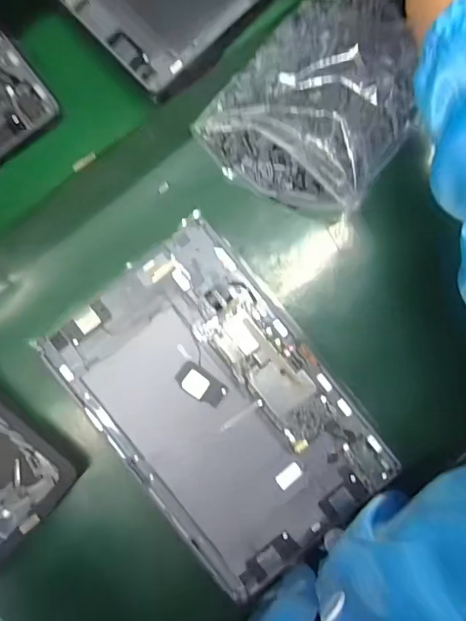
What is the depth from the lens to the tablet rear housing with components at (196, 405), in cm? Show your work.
Edges: (119, 278), (323, 538)
Real size parallel to the image plane: about 25.8 cm
Size in pixels = sqrt((323 - 119)^2 + (538 - 278)^2) = 330 px
Focal length: about 470 px
Depth = focal length * real size / size in pixels = 470 * 25.8 / 330 = 36.7 cm
